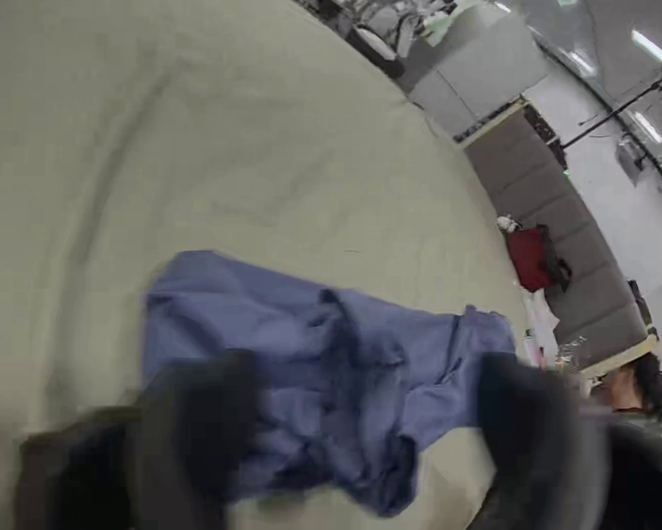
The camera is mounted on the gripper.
### What's the camera depth reading for the spot at pixel <514, 131>?
Around 1.00 metres

### When you look at this picture and think about how far things are from the camera, which would you say is nearer, the spot at pixel <599, 83> or the spot at pixel <413, 95>?
The spot at pixel <413, 95>

### Depth of the spot at pixel <391, 49> from the viewer?
Around 2.35 metres

### Is the separation between the spot at pixel <330, 13> and the camera under 1.9 metres?
No

### For this image, determine the depth of the spot at pixel <135, 324>.
Around 0.13 metres

### What distance separates the spot at pixel <540, 39> from the camera?
Around 4.29 metres

